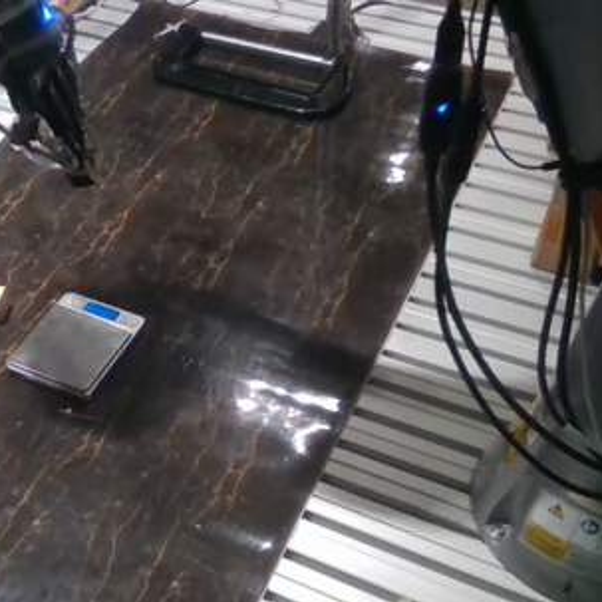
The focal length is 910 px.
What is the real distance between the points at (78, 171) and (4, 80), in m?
0.116
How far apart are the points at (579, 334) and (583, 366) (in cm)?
2.6
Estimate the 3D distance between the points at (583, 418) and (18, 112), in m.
0.505
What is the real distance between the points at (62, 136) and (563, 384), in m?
0.461
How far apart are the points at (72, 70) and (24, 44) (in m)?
0.103
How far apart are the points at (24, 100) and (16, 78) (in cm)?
1.9
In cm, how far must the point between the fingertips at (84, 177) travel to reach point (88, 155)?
2.2
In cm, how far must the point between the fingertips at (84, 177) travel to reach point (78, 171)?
2.4
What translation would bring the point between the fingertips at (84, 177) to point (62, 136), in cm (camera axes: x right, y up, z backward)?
-1.2, 2.5, 5.8
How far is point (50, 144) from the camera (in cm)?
77.2
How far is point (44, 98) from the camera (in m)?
0.767
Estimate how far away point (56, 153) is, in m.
0.782
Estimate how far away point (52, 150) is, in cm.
77.5
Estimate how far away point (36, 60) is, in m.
0.732
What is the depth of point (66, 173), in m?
0.829
